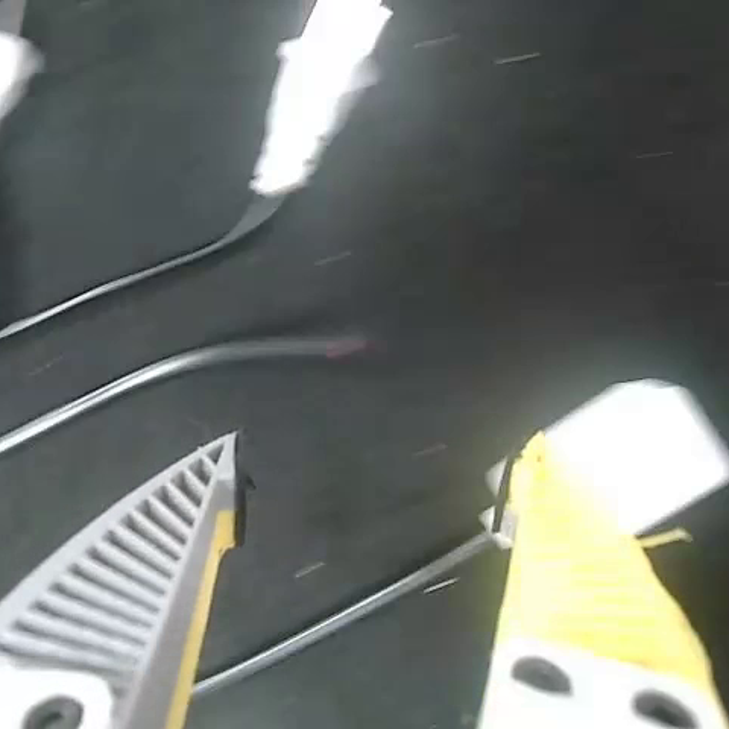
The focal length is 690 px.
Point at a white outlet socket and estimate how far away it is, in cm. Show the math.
Location: (638, 447)
Endpoints: (604, 392), (681, 510)
Apparent size = sqrt((681 - 604)^2 + (510 - 392)^2) = 141 px
Real size: about 3.9 cm
Depth = focal length * real size / apparent size = 690 * 3.9 / 141 = 19.1 cm
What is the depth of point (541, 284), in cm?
19.8
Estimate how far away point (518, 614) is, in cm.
8.4
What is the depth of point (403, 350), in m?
0.200
